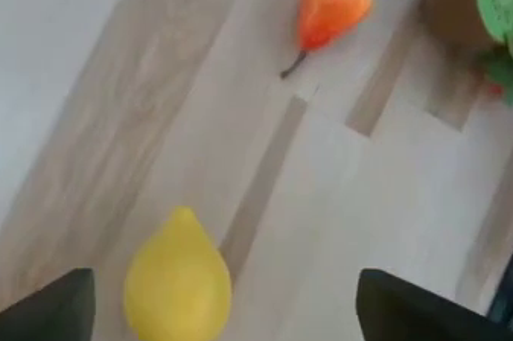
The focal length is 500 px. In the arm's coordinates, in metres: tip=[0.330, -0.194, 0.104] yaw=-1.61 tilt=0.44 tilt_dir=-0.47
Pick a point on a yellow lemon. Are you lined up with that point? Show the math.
Yellow lemon: pixel (175, 288)
Spot straight below the gripper: (176, 264)
Gap right in the image ≈ -0.001 m
Gap up in the image ≈ -0.009 m
Image right, in the arm's axes = (cos(yaw), sin(yaw)) = (cos(-1.61), sin(-1.61)) = (-0.039, -0.999)
Image up, in the arm's axes = (-sin(yaw), cos(yaw)) = (0.999, -0.039)
Move = gap right · image right + gap up · image up = -0.001 · (-0.039, -0.999) + (-0.009) · (0.999, -0.039) = (-0.009, 0.001) m
Target = tip + move = (0.330, -0.194) + (-0.009, 0.001) = (0.321, -0.193) m
Distance to move = √((-0.009)² + 0.001²) = 0.009 m
Lined up (within 0.02 m)? 0.009 < 0.02, so yes
